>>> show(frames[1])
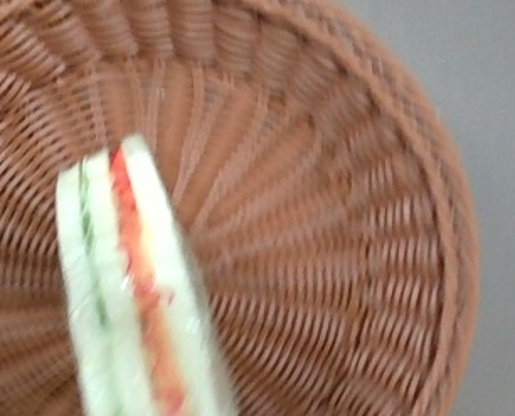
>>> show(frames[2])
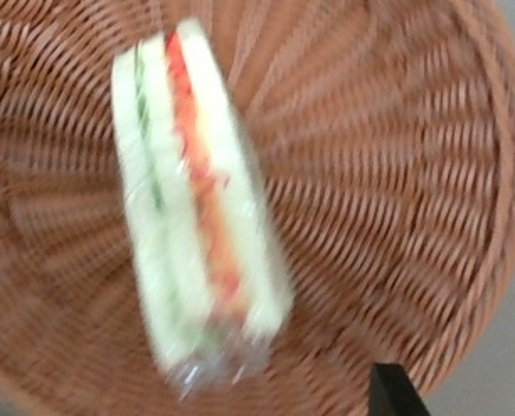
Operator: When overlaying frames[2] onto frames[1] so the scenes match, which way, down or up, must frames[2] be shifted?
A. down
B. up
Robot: A
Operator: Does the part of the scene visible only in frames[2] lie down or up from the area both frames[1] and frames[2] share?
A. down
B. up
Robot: A
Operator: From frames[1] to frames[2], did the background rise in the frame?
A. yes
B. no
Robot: A
